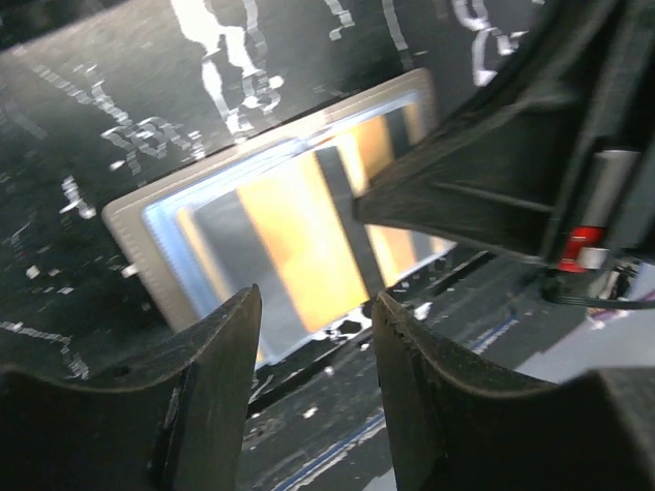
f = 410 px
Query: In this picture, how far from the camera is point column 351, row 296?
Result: 21.0 cm.
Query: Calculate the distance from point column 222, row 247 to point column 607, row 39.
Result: 14.9 cm.
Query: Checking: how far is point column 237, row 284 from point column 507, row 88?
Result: 13.1 cm.
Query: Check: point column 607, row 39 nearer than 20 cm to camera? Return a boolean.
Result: True
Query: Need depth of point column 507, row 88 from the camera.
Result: 14.6 cm.
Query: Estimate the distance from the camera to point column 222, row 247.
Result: 16.9 cm.
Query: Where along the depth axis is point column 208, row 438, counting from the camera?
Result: 8.4 cm.
